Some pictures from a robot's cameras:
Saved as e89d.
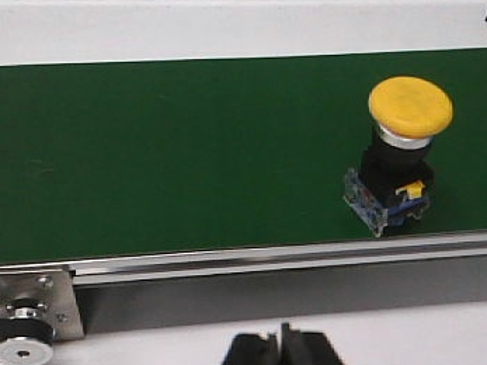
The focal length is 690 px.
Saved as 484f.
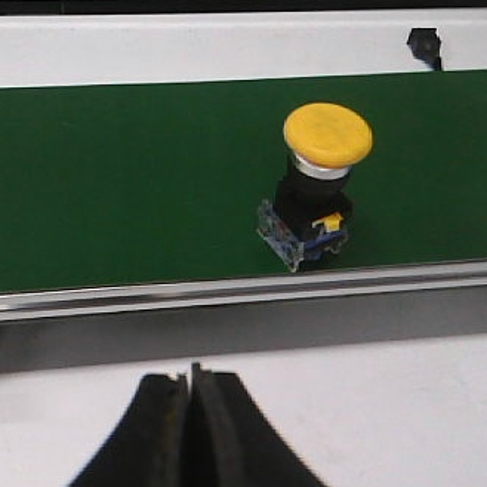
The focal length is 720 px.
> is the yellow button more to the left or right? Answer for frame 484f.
right
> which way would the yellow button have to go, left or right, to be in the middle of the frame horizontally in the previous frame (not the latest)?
left
